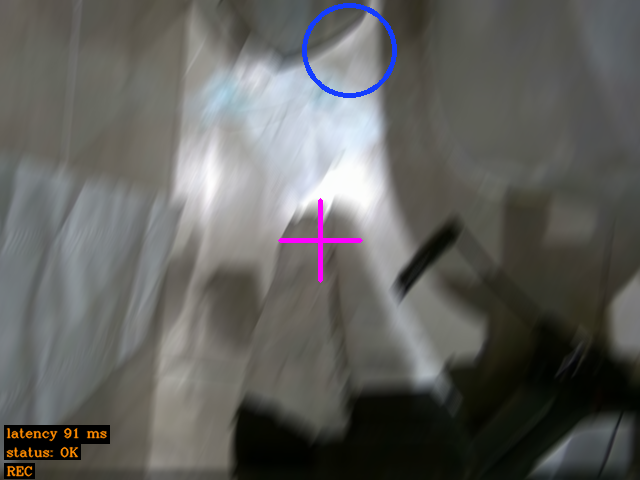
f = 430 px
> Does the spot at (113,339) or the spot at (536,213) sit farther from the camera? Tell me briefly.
The spot at (536,213) is further away.
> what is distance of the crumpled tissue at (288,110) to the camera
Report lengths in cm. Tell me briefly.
Looks like 57.6 cm.
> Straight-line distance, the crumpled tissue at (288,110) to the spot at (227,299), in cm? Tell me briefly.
I'd say 26.7 cm.
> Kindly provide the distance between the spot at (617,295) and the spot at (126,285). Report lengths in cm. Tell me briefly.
Looks like 64.1 cm.
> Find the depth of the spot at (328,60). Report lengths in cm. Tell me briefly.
I'd estimate 58.6 cm.
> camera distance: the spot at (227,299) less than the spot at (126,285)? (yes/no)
no
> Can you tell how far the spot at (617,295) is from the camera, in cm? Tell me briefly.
The depth is 61.1 cm.
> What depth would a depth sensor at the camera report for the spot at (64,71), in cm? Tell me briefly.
It's roughly 29.0 cm from the lens.
